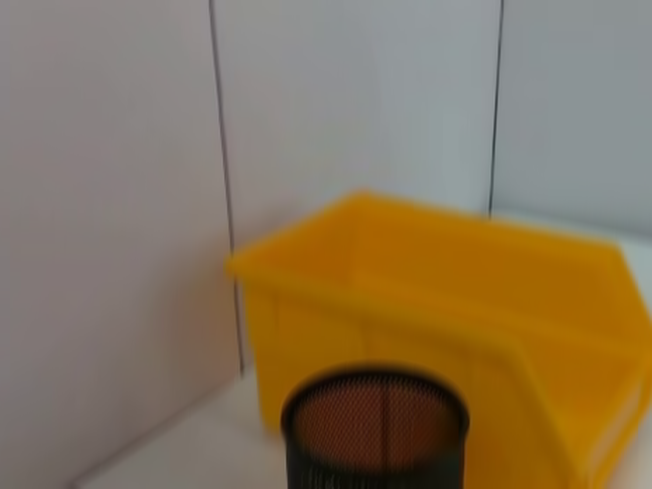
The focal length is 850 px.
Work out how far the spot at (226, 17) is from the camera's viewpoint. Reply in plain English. The camera sees the spot at (226, 17) at a depth of 20.2 inches.
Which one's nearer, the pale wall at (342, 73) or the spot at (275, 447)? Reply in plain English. Between the pale wall at (342, 73) and the spot at (275, 447), the one more in the foreground is the spot at (275, 447).
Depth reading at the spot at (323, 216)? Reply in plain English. Relative to the camera, the spot at (323, 216) sits at a depth of 21.8 inches.
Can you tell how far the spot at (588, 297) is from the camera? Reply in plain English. The spot at (588, 297) has a depth from the camera of 19.8 inches.
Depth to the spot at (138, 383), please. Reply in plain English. The photo places the spot at (138, 383) at a depth of 20.3 inches.
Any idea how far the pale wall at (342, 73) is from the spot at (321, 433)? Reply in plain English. The segment joining the pale wall at (342, 73) and the spot at (321, 433) has a length of 12.1 inches.
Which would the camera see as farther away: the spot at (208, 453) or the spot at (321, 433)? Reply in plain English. In terms of distance to the camera, between the spot at (208, 453) and the spot at (321, 433) the larger belongs to the spot at (208, 453).
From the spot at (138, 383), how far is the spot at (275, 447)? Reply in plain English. Taking depth into account, the spot at (138, 383) and the spot at (275, 447) are 3.6 inches apart.
